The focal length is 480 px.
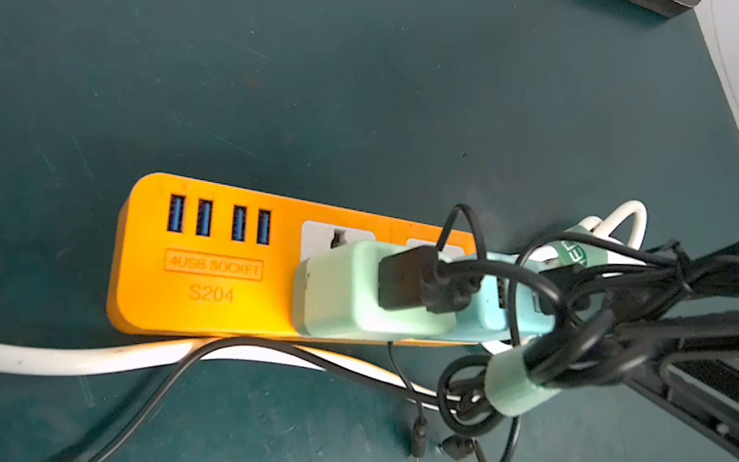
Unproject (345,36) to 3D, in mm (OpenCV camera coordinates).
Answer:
(-13, -94, 247)

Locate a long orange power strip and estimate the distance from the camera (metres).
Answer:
(211,271), 0.159 metres

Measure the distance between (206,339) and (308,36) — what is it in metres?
0.142

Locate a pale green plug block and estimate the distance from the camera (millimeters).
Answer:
(345, 293), 143 millimeters

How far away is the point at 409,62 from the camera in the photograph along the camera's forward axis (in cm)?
26.9

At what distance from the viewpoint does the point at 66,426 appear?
0.155 m

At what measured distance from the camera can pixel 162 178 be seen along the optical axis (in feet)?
0.508

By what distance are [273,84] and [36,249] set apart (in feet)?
0.372

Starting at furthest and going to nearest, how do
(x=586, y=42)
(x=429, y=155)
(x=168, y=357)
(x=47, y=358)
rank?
(x=586, y=42) > (x=429, y=155) > (x=168, y=357) > (x=47, y=358)

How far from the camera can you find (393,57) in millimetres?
263

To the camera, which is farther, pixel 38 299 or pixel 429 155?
pixel 429 155

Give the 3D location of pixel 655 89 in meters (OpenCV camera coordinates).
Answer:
(0.246, -0.114, 0.423)

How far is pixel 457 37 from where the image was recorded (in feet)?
0.968

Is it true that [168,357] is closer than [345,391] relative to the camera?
Yes

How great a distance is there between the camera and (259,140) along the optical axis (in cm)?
21.0

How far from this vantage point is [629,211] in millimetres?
316

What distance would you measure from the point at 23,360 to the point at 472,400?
13.4 cm

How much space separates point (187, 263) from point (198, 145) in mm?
59

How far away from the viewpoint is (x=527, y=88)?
1.061ft
